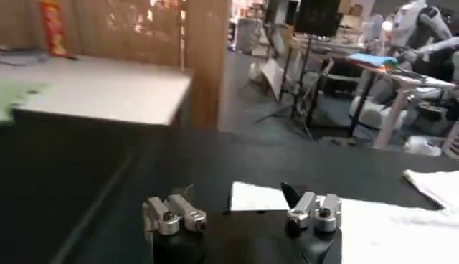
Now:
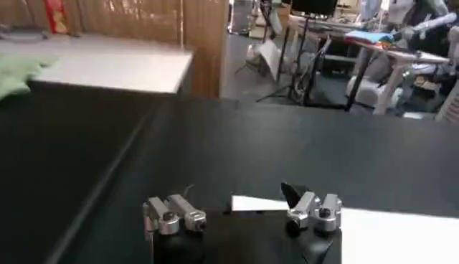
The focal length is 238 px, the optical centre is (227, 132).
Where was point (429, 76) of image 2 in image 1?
[435, 101]
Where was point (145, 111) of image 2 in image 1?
[134, 146]
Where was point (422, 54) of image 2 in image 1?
[428, 79]
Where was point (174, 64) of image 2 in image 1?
[172, 87]
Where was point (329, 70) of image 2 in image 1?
[332, 90]
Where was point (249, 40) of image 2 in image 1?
[252, 58]
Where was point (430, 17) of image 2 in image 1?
[433, 41]
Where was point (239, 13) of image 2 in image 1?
[243, 32]
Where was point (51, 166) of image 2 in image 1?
[14, 220]
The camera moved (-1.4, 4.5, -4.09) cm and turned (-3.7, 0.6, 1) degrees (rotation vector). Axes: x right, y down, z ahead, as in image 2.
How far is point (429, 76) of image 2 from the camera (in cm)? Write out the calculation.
Match in image 1: (435, 101)
Lens distortion: small
Corrected for the turn = (435, 101) rotated by (3.7, -0.6, -1) degrees = (432, 82)
Disparity in y = 82 - 76 = 6 px, too small to triangulate
Estimated depth ~ 151.4 cm
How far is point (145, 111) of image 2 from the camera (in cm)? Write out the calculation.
Match in image 1: (134, 146)
Lens distortion: small
Corrected for the turn = (134, 146) rotated by (3.7, -0.6, -1) degrees = (131, 132)
Disparity in y = 132 - 111 = 21 px
Pixels from centre = 132 - 132 = 0 px
Depth = (focal length * move down - pixels from centre * move ahead) / disparity = (238 * 4.5 - 0 * (-4.09)) / 21 = (1071 - 0) / 21 = 1071 / 21 = 51.0 cm
